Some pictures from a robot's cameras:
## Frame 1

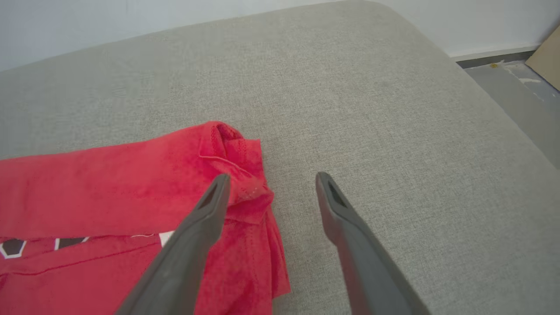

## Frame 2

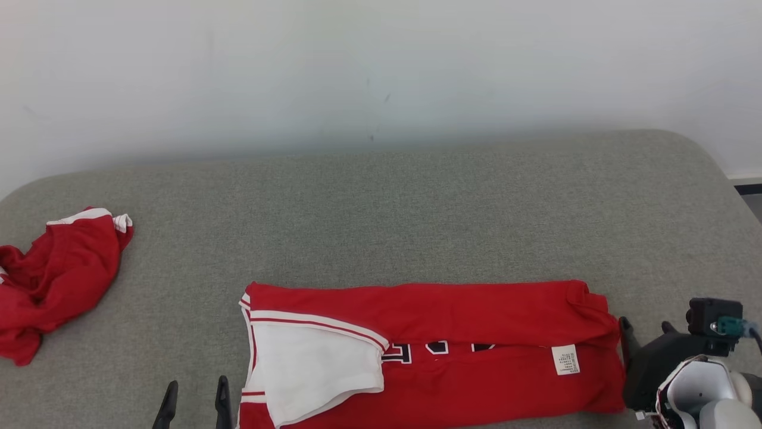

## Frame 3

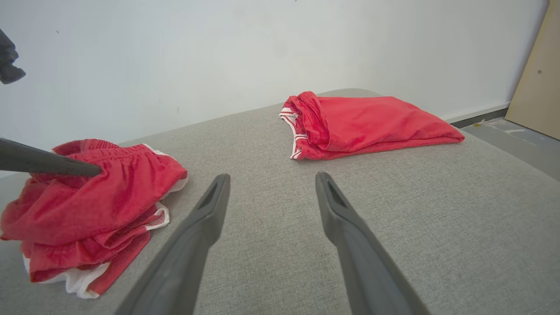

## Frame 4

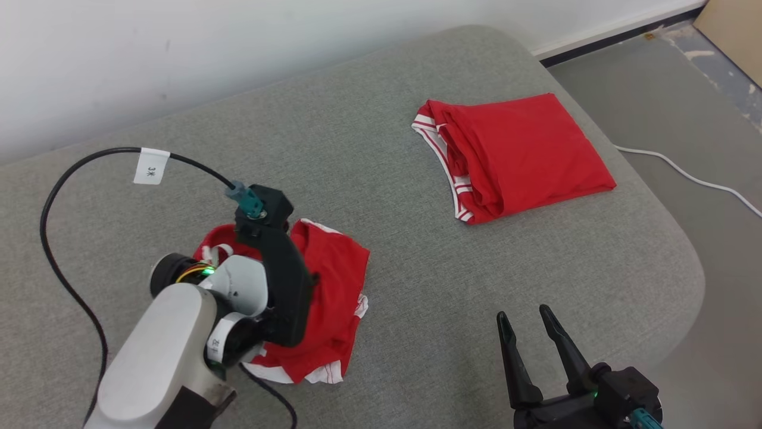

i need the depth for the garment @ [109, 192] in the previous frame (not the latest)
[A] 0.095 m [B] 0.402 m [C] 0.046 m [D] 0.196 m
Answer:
D
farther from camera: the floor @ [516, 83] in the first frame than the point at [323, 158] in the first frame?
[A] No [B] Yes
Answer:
B
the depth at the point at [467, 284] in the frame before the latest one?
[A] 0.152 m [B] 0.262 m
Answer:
A
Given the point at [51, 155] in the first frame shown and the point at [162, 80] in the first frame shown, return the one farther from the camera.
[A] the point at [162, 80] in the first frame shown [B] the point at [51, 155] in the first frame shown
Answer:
A
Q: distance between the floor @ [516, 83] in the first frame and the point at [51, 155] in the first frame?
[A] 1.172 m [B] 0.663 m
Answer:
A
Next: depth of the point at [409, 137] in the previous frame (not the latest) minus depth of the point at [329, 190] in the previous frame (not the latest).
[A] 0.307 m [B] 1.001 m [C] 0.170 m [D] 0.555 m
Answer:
C
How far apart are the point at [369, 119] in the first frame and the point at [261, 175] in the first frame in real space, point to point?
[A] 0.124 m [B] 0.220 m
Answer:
A
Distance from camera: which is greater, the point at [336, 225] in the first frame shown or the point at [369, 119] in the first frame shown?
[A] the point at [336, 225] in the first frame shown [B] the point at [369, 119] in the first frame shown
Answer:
B
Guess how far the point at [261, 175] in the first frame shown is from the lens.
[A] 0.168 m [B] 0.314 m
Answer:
A
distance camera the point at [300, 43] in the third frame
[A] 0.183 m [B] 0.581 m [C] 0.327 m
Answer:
B
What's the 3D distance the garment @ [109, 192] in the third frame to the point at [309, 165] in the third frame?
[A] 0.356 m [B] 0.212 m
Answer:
B
